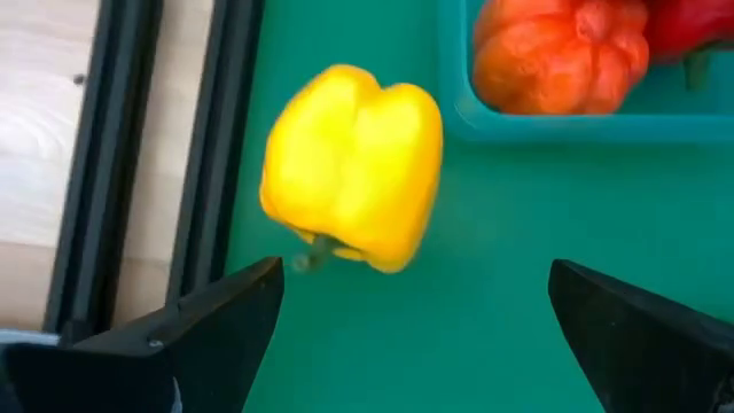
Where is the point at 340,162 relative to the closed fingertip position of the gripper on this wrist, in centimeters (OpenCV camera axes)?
(-2.0, -3.5, 1.5)

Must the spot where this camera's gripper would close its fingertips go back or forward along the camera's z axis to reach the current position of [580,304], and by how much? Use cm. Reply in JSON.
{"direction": "back", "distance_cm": 2.4}

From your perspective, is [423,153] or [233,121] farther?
[233,121]

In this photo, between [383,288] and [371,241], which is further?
[383,288]

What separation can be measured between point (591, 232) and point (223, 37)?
0.749ft

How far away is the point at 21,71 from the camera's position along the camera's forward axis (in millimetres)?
199

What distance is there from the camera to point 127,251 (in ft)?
0.648

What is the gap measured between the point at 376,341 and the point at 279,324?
54mm

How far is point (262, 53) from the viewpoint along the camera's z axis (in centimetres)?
20.7

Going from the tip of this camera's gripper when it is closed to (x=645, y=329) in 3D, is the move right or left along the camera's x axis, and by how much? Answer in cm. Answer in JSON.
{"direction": "right", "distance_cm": 4.1}

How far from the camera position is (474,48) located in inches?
6.96

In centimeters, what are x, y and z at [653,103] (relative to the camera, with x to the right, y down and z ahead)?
(16.4, -6.2, 21.3)

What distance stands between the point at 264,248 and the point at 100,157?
93 millimetres

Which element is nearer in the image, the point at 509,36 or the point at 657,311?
the point at 657,311

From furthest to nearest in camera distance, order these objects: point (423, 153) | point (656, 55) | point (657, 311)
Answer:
point (656, 55) > point (423, 153) > point (657, 311)

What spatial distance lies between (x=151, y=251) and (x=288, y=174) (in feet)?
0.400

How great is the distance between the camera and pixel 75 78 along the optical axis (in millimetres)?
200

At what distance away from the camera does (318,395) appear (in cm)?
19.8

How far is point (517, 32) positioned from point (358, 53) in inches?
3.50

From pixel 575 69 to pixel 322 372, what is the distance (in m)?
0.188

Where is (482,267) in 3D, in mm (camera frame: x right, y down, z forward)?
(62, 32, 207)

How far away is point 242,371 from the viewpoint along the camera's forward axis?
0.261ft

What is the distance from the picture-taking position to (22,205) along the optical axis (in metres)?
0.196

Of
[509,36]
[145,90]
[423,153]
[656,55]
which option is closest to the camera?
[423,153]

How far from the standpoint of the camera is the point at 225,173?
0.621 feet

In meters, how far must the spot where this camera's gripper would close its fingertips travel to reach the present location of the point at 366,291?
0.098

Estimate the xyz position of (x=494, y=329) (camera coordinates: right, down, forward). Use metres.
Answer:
(0.068, 0.066, 0.204)
